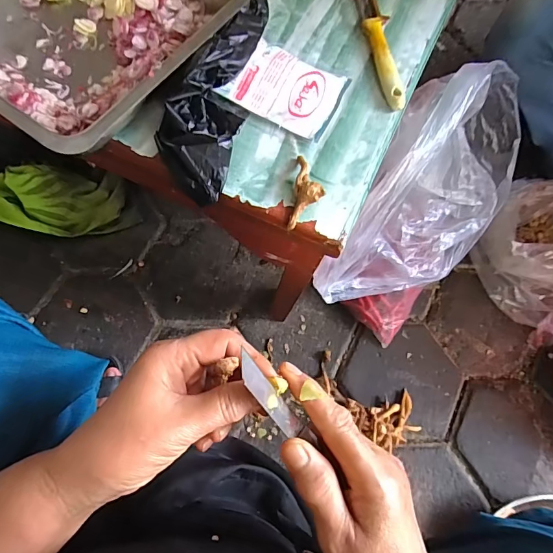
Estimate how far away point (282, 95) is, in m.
0.40
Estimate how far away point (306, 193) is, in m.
0.37
